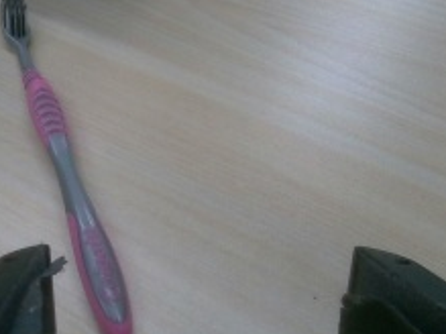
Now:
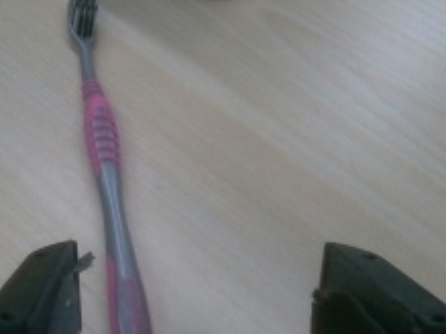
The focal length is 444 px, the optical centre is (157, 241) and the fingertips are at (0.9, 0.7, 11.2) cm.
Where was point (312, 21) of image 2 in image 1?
out of view
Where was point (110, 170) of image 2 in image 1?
[59, 140]
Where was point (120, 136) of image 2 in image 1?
[65, 112]
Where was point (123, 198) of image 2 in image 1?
[76, 165]
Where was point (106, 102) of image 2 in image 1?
[46, 85]
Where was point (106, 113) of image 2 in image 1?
[47, 92]
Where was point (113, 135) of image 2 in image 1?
[57, 110]
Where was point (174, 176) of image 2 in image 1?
[123, 139]
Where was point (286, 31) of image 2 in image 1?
[207, 6]
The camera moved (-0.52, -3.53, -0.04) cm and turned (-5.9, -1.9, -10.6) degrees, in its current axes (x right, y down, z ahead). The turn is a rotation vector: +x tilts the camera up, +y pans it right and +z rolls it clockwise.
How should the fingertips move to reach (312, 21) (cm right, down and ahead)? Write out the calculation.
Match in image 1: out of view, so can't triangulate
Depth by eye ≈ 21.8 cm
Right of the camera = (x - centre x) × depth / focal length = (312 - 157) × 21.8 / 444 = 7.6 cm
Down from the camera = (y - centre y) × depth / focal length = (21 - 241) × 21.8 / 444 = -10.8 cm
From the fingertips = (right, down, depth) - fingertips = (7.6, -10.8, 21.8) - (0.9, 0.7, 11.2) = (6.7, -11.5, 10.6) cm
Between the fingers? no
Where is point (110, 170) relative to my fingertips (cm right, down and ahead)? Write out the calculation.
Match in image 1: (59, 140)
Lens distortion: small
Corrected for the turn = (59, 140) rotated by (5.9, 1.9, 10.6) degrees = (96, 76)
Disparity in y = 76 - 170 = -94 px
Pixels from centre = 76 - 241 = -165 px
Depth = (focal length × move down - pixels from centre × move ahead) / disparity = (444 × (-3.53) - (-165) × (-0.04)) / (-94) = (-1567.32 - 6.6) / (-94) = -1573.92 / (-94) = 16.7 cm
Right of the camera = (x - centre x) × depth / focal length = (110 - 157) × 16.7 / 444 = -1.8 cm
Down from the camera = (y - centre y) × depth / focal length = (170 - 241) × 16.7 / 444 = -2.7 cm
From the fingertips = (right, down, depth) - fingertips = (-1.8, -2.7, 16.7) - (0.9, 0.7, 11.2) = (-2.7, -3.4, 5.5) cm
Between the fingers? no
